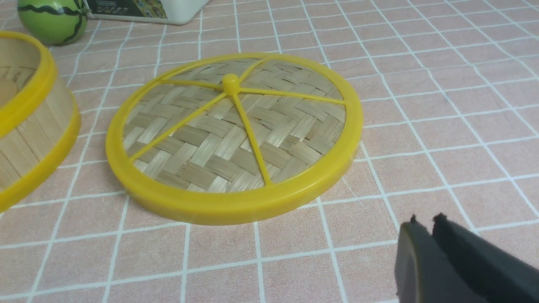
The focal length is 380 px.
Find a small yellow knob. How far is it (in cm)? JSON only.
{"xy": [230, 81], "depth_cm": 32.7}
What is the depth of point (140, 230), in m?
0.275
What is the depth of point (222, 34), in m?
0.498
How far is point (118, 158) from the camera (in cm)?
30.6
